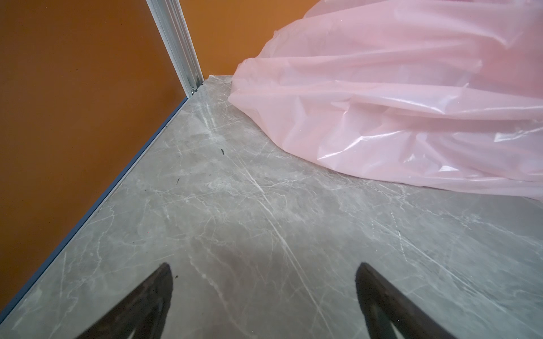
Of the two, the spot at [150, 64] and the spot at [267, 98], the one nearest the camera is the spot at [267, 98].
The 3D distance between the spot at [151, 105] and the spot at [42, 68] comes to 150 mm.
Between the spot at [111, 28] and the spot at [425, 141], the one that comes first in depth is the spot at [425, 141].
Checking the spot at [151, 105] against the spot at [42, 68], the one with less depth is the spot at [42, 68].
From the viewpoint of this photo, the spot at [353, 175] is 205 mm away.
